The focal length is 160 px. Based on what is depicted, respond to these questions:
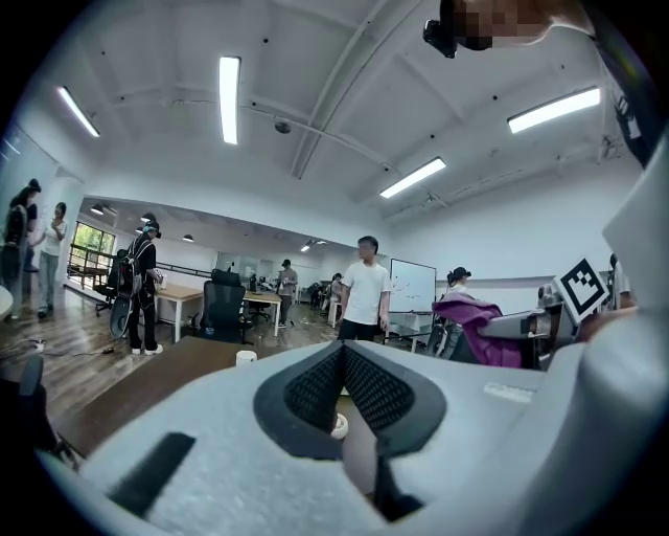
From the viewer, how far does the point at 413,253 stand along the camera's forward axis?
12.094 feet

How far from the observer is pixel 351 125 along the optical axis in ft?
6.602

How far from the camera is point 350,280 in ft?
5.515

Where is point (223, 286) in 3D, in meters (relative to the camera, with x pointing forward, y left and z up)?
(1.735, 1.489, -0.275)

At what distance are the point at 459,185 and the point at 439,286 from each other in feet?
6.886

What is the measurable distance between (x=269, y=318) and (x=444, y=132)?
18.114ft

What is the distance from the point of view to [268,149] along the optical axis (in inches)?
102.43

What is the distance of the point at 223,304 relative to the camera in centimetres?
167.4

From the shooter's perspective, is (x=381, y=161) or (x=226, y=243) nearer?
(x=381, y=161)

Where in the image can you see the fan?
(339, 425)

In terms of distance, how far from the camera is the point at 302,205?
3323 millimetres

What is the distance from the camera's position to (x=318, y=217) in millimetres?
3471

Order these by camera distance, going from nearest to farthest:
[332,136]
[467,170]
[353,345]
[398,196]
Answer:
[353,345] → [332,136] → [467,170] → [398,196]

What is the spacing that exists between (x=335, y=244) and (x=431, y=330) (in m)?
2.870

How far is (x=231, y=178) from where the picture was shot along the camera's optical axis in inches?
103.37

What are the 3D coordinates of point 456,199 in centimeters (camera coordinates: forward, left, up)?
(273.2, -242.3, 136.6)

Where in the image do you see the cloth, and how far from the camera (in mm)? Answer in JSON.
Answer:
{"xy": [476, 325], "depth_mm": 173}

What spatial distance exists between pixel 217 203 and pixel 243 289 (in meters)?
1.996

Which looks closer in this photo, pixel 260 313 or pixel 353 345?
pixel 353 345
